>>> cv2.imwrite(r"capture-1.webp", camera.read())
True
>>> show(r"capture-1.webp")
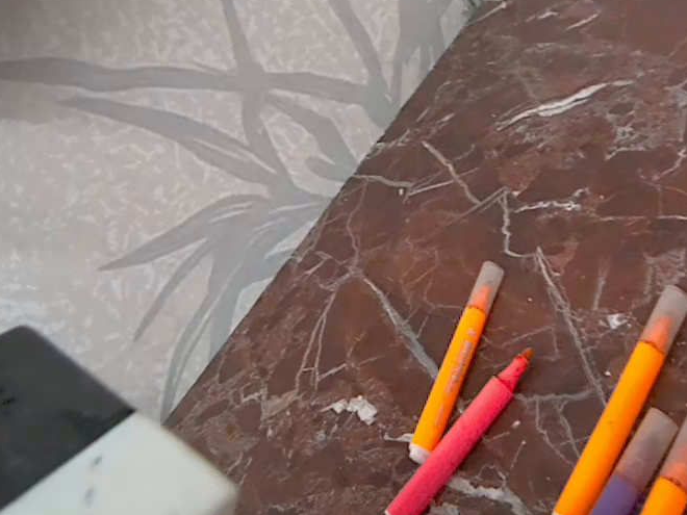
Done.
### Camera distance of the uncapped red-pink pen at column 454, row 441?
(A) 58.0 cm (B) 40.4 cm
(B)

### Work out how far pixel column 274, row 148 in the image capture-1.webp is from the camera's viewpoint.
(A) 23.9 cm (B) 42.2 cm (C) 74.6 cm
(C)

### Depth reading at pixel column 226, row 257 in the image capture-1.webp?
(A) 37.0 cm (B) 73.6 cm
(B)

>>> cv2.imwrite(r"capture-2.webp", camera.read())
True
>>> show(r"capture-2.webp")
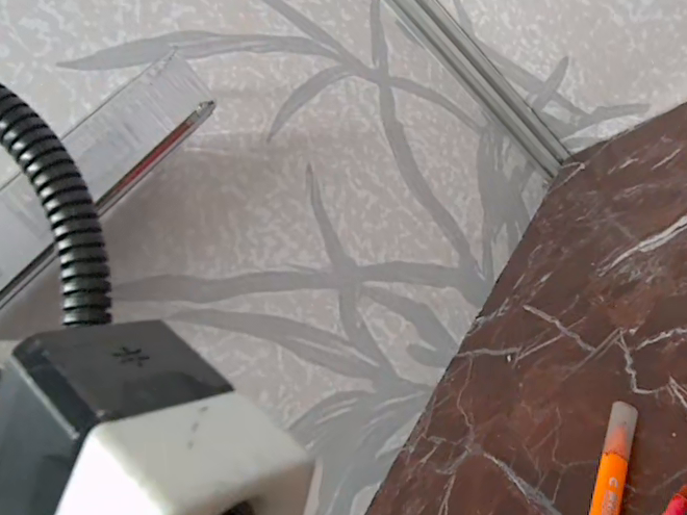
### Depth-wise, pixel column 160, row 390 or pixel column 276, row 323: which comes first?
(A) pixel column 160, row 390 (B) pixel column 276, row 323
(A)

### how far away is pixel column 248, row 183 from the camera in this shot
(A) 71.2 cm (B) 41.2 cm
(A)

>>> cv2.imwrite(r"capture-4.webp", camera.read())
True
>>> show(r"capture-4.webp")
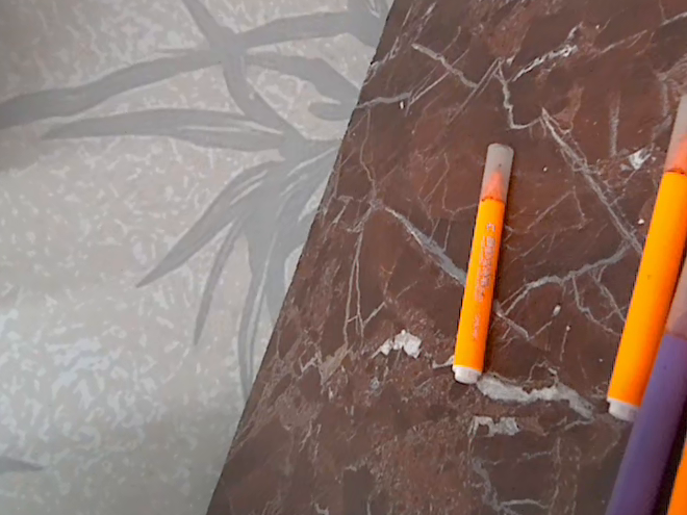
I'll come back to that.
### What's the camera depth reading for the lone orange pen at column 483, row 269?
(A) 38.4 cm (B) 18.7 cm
(A)

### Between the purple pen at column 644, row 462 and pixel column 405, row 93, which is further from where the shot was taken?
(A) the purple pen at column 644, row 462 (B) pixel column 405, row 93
(B)

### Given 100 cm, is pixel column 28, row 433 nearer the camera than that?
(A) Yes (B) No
(A)

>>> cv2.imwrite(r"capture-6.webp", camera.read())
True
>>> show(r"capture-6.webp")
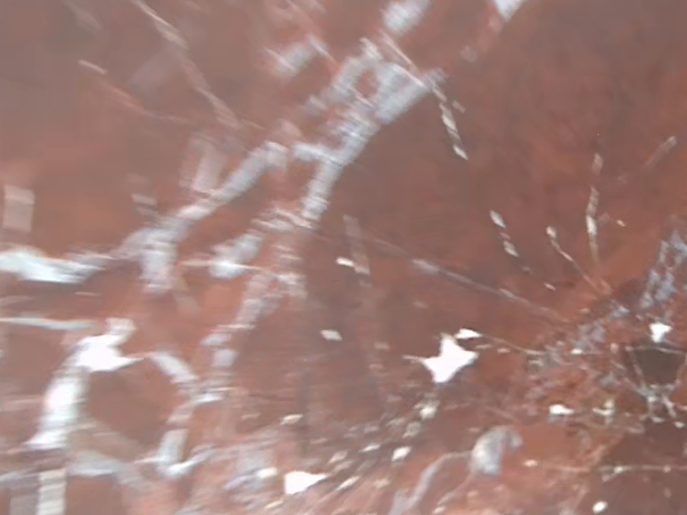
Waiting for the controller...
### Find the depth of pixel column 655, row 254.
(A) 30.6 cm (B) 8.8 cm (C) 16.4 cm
(C)

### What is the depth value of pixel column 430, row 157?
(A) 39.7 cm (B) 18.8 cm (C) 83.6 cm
(B)

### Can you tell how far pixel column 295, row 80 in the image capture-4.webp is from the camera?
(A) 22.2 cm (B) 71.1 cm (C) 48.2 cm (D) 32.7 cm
(B)

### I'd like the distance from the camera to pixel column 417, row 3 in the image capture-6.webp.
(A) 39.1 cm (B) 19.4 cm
(B)

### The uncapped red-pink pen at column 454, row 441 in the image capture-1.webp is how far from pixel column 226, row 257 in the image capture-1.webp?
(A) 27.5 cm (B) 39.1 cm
(B)

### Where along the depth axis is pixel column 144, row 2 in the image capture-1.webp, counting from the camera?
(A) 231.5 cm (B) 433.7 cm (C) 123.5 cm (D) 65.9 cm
(D)

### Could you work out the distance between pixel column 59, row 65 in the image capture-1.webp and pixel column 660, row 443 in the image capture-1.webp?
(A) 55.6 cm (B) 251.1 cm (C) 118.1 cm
(A)

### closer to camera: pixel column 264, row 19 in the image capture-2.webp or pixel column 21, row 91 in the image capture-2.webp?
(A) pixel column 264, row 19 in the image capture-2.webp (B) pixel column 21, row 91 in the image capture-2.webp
(B)

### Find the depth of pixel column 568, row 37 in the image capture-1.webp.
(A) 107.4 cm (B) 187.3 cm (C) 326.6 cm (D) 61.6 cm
(D)

